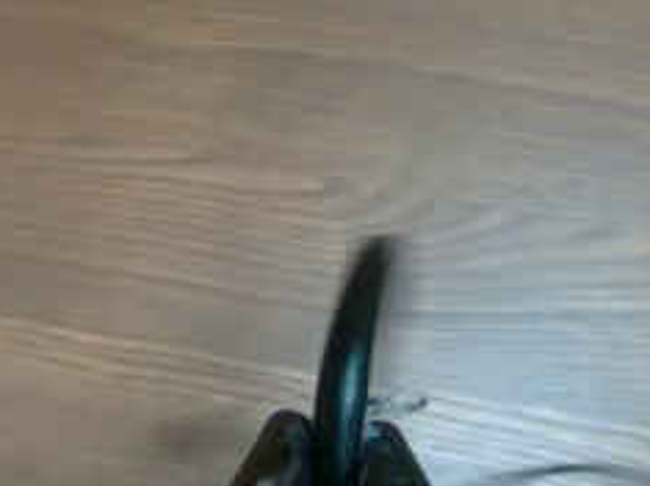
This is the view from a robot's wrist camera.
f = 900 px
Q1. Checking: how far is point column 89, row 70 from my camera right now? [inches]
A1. about 23.7 inches

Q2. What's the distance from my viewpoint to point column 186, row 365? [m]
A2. about 0.550 meters

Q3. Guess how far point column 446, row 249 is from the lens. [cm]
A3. about 57.1 centimeters

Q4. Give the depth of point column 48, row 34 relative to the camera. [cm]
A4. about 60.8 centimeters

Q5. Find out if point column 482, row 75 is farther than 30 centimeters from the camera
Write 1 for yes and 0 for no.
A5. 1

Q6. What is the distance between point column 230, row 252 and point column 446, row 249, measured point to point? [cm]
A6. about 13.5 centimeters

